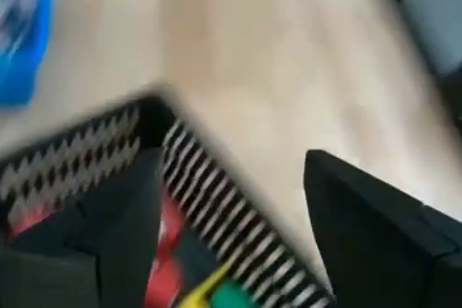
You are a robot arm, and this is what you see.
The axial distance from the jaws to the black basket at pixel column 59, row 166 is 0.093 meters.
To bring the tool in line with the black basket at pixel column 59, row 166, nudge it left.
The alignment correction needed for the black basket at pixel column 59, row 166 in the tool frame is 0.078 meters to the left and 0.053 meters down.
